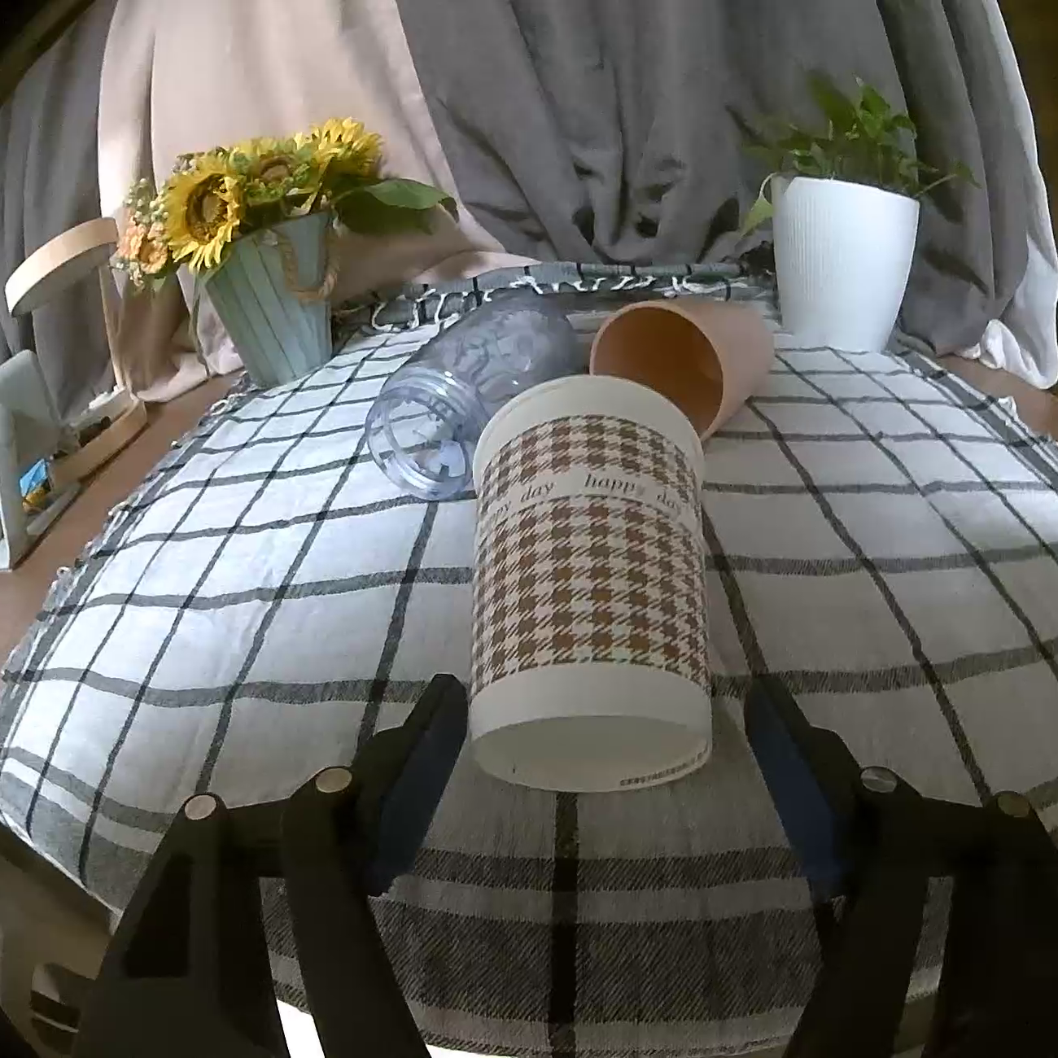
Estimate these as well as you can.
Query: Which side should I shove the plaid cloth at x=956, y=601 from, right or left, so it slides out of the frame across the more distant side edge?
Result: right
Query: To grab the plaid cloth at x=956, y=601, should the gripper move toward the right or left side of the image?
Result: right
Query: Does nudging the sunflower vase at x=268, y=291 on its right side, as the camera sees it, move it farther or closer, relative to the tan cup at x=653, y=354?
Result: farther
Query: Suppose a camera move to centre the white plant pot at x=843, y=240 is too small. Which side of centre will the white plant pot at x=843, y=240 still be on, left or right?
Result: right
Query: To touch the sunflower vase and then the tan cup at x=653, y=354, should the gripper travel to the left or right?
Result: right
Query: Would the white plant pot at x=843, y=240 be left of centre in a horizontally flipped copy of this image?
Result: yes
